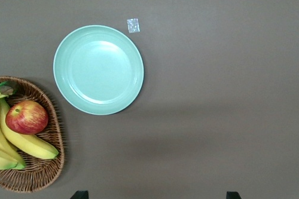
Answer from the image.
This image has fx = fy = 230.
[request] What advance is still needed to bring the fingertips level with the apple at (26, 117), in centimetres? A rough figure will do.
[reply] around 32 cm
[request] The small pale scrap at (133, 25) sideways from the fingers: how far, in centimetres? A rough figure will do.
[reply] left by 8 cm
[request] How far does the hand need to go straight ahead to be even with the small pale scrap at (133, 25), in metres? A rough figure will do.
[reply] around 0.37 m
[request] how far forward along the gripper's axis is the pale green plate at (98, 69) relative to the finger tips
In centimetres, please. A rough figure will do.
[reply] around 38 cm
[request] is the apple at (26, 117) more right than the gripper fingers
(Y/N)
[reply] N
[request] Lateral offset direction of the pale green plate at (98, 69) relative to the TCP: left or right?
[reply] left
